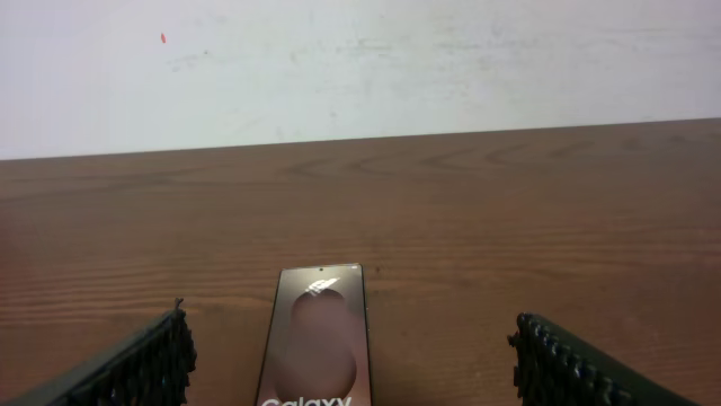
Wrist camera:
**Quick sanity check: is the phone at <317, 360> closer than 8 centimeters to the end effector tips? Write 1 for yes and 0 for no.**
0

